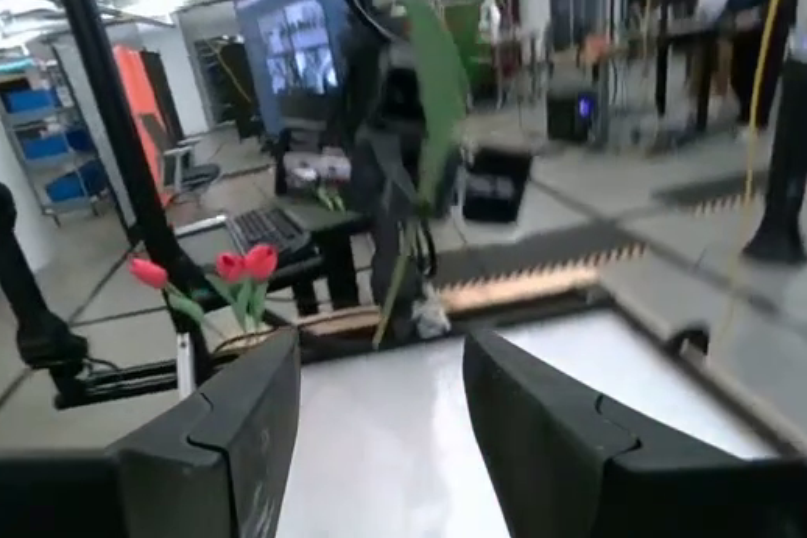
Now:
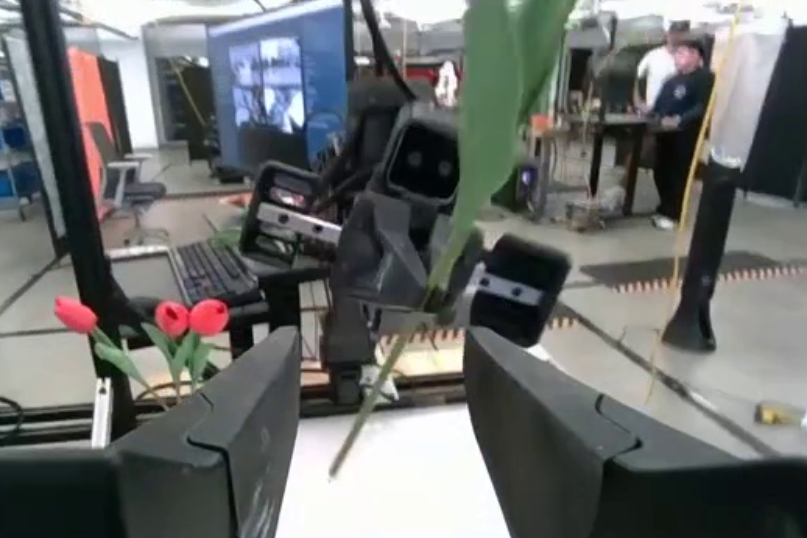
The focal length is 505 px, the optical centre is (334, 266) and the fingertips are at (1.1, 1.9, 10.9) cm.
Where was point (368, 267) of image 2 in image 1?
[375, 194]
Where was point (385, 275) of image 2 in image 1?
[388, 197]
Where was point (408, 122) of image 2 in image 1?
[389, 62]
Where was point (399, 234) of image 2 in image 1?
[394, 163]
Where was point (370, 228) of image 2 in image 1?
[372, 162]
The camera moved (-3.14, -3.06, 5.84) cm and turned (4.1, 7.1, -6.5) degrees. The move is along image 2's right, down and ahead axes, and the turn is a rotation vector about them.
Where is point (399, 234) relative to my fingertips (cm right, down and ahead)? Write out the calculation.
Same point in image 1: (394, 163)
Lens distortion: small
With the camera's turn undone = (394, 163) rotated by (-4.1, -7.1, 6.5) degrees = (340, 205)
Parallax in x = 340 − 399 = -59 px
Pixels from centre = 340 − 334 = 6 px
Depth = (focal length × move right − pixels from centre × move ahead) / parallax = (505 × (-3.14) − 6 × 5.84) / (-59) = (-1585.7 − 35.04) / (-59) = -1620.74 / (-59) = 27.5 cm
Right of the camera = (x − centre x) × depth / focal length = (399 − 334) × 27.5 / 505 = 3.5 cm
Down from the camera = (y − centre y) × depth / focal length = (234 − 266) × 27.5 / 505 = -1.7 cm
From the fingertips = (right, down, depth) − fingertips = (3.5, -1.7, 27.5) − (1.1, 1.9, 10.9) = (2.4, -3.6, 16.6) cm
Is that point where the fingertips would close? no
